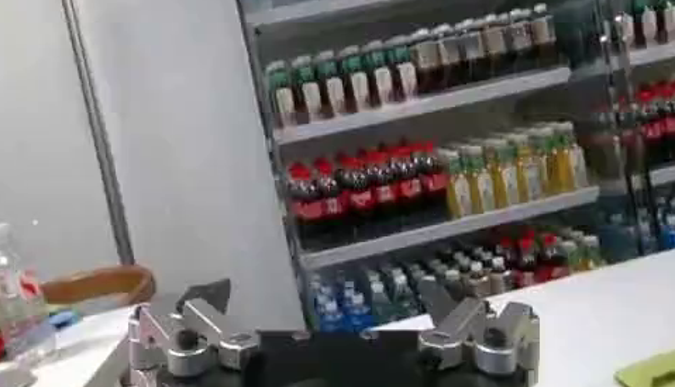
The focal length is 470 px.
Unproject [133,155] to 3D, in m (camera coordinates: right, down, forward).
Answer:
(-0.806, -0.149, 1.764)

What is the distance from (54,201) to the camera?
5.698 feet

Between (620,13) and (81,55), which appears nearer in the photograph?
(620,13)

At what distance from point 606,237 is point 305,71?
1.024 m

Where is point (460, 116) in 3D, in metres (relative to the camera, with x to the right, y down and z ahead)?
(0.439, -0.282, 1.717)

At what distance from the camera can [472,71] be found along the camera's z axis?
1.401 m

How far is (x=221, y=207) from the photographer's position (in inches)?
71.45

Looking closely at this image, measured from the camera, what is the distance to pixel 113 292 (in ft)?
4.965

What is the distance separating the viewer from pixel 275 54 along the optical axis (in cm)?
157.2

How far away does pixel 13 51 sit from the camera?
1.667 meters

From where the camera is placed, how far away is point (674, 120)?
1.474 m

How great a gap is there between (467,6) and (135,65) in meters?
1.248

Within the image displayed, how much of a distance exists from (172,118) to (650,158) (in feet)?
5.332

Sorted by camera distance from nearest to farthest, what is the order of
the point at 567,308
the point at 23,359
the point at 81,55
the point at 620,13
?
1. the point at 567,308
2. the point at 23,359
3. the point at 620,13
4. the point at 81,55

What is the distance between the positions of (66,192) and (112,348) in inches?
50.35

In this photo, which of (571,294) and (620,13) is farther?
(620,13)

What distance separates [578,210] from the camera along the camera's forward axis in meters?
1.548

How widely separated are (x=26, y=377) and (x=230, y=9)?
1501 mm

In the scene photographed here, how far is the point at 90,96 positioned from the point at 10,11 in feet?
1.464

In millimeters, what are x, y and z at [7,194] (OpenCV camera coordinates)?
(-1292, 7, 1710)

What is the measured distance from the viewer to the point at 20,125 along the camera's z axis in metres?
1.694

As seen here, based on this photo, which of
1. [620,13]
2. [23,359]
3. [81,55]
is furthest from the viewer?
[81,55]
